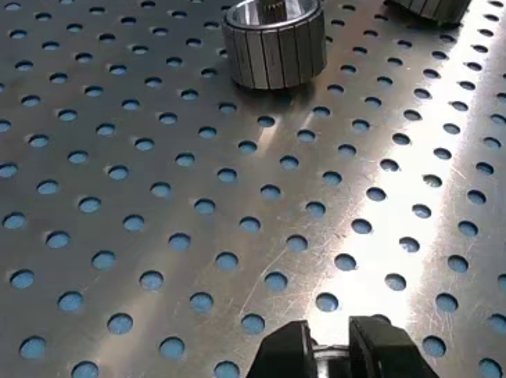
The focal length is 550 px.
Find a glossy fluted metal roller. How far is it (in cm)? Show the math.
Location: (275, 38)
Edge pixels: (225, 40), (325, 40)
Size in pixels = 325 − 225 = 100 px
Real size ≈ 3.6 cm
Distance = focal length × real size ÷ size in pixels = 550 × 3.6 ÷ 100 = 19.8 cm
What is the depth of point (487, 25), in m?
0.250
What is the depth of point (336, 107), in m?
0.205
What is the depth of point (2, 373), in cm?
13.4
